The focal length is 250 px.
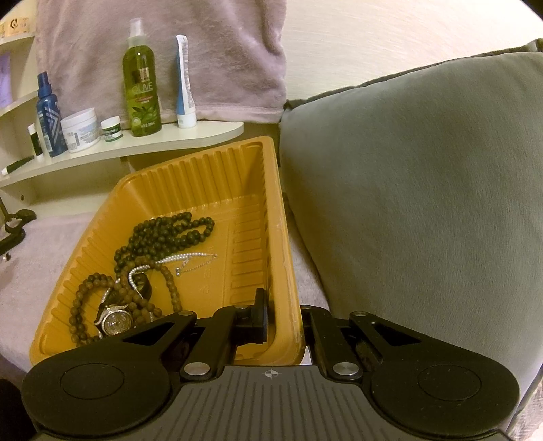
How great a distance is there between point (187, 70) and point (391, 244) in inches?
12.59

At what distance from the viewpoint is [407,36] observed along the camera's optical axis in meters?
0.301

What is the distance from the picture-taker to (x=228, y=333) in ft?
0.250

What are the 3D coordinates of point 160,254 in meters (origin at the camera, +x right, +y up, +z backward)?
(-0.121, -0.023, -0.250)

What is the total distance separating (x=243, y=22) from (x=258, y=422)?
0.389 metres

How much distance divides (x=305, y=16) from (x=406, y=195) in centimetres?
33.6

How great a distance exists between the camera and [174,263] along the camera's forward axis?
245mm

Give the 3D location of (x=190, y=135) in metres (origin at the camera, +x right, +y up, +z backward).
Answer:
(-0.110, 0.128, -0.304)

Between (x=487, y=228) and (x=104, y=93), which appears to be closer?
(x=487, y=228)

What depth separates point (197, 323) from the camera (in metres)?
0.083

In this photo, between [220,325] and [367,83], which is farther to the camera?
[367,83]

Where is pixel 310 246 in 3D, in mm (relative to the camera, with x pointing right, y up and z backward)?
(37, -14, -258)

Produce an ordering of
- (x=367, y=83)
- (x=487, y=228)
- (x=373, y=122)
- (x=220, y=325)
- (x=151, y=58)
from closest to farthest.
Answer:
(x=220, y=325), (x=487, y=228), (x=373, y=122), (x=367, y=83), (x=151, y=58)

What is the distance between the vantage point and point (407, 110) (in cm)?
15.5

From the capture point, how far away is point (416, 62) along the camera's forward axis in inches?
13.14

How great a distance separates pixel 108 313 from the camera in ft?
0.567

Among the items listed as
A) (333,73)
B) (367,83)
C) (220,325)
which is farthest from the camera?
(333,73)

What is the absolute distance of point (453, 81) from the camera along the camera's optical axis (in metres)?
0.123

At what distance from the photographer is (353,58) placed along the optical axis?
1.103ft

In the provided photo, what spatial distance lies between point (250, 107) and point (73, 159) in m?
0.278

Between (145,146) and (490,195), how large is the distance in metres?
0.358

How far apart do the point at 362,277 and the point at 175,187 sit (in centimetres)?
24.5

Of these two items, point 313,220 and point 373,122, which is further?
point 313,220
